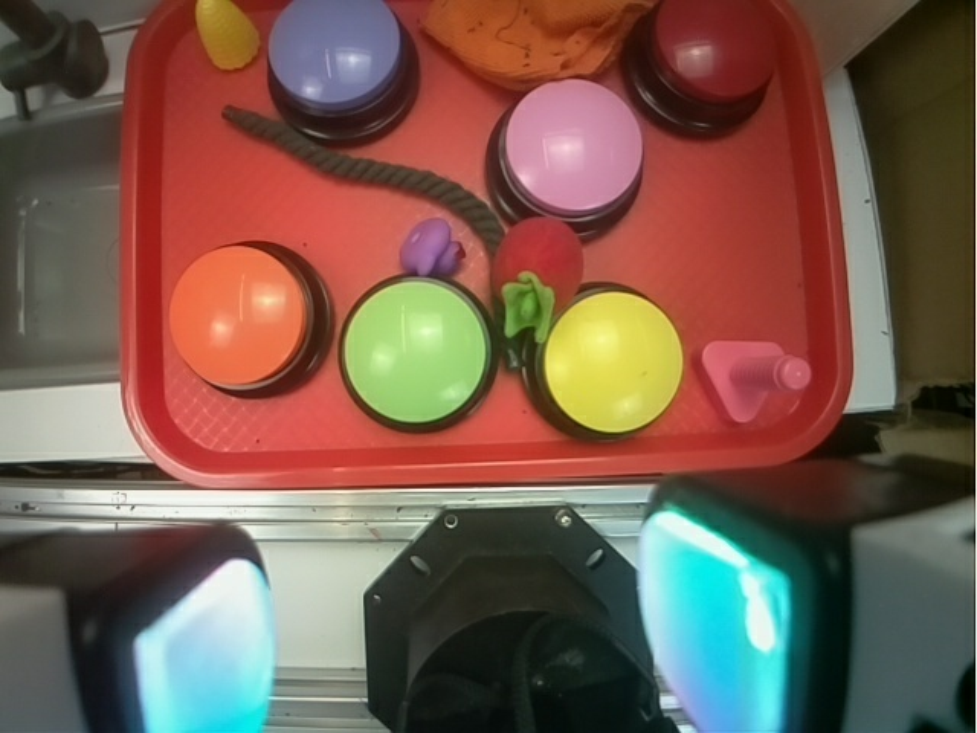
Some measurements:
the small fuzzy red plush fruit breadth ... 4.3 centimetres
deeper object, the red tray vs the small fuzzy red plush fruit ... The red tray
